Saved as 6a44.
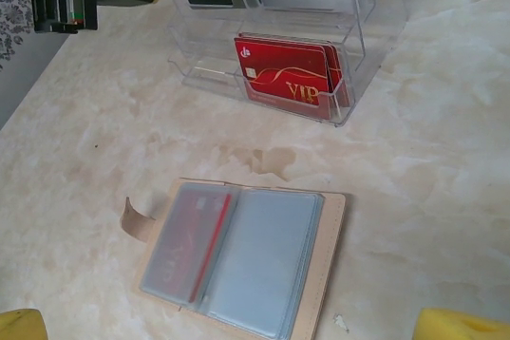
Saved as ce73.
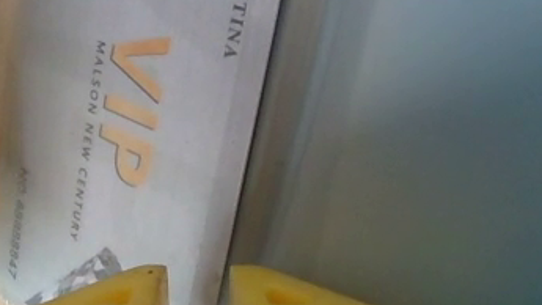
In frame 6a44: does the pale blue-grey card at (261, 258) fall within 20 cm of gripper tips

yes

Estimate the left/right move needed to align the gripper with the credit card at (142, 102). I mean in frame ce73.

1.0 cm to the left.

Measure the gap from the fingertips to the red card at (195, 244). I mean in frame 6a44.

About 19.2 cm from the red card at (195, 244).

